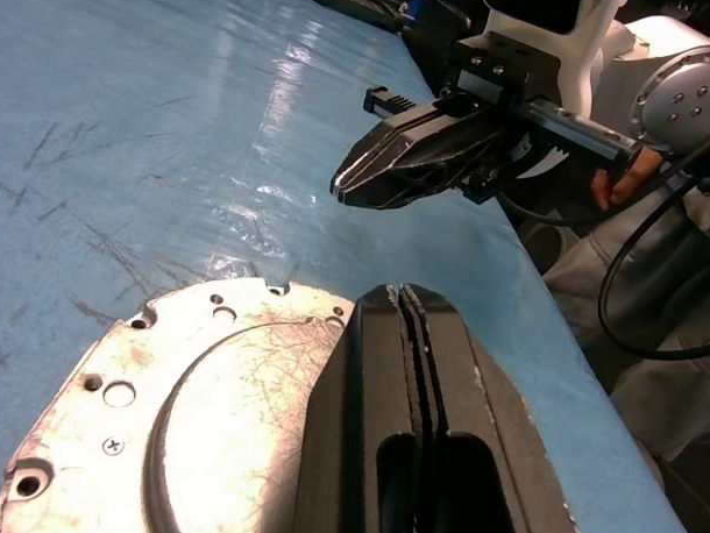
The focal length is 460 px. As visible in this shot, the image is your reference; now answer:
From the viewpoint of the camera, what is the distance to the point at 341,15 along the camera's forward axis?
0.813 metres

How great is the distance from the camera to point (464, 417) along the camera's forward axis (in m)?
0.062

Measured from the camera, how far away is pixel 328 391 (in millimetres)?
69

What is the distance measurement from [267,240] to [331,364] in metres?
0.144

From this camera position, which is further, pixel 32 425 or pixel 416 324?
pixel 32 425

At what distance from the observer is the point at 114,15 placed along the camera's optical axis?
35.4 centimetres

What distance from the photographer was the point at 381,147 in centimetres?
15.5

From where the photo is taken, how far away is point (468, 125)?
174mm

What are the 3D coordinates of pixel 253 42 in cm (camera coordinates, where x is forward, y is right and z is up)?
(44.6, -10.0, 22.1)

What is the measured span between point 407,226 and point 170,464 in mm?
209

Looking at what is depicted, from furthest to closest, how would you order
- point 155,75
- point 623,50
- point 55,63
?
point 155,75
point 55,63
point 623,50

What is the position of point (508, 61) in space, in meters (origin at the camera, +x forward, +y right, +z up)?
(0.167, 0.057, 0.076)

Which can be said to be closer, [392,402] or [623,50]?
[392,402]

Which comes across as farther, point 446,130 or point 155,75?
point 155,75

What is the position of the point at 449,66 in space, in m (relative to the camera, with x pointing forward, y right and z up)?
(0.180, 0.038, 0.080)

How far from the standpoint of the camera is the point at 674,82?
0.231 m

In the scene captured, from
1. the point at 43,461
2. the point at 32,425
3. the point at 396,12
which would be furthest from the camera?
the point at 396,12

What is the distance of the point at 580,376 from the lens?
0.738 feet

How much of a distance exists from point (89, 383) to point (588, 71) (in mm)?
204

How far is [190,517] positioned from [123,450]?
0.018m

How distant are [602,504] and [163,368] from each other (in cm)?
16.3

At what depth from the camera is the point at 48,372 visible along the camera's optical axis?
0.413 ft
